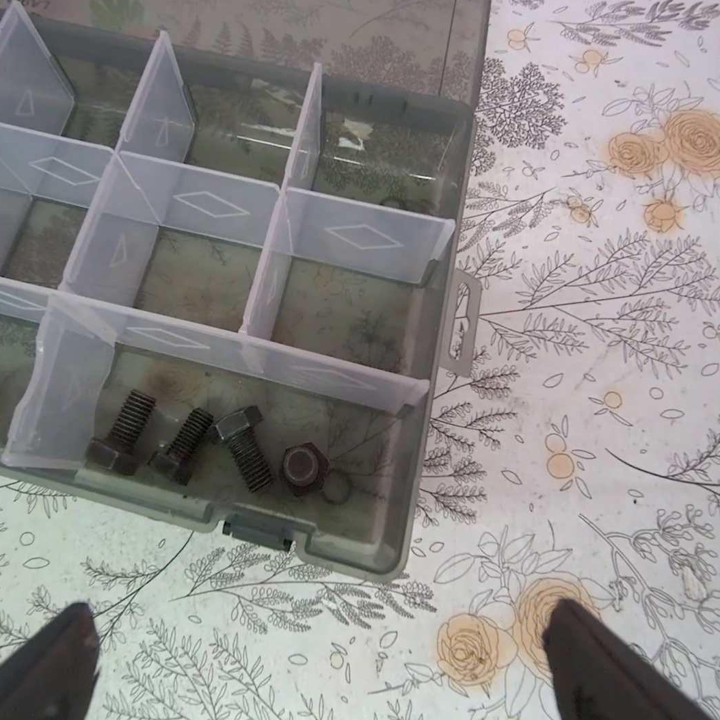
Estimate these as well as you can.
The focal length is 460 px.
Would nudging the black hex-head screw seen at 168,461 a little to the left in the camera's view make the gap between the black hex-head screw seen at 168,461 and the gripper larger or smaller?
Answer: larger
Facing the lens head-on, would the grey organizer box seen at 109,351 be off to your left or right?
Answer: right
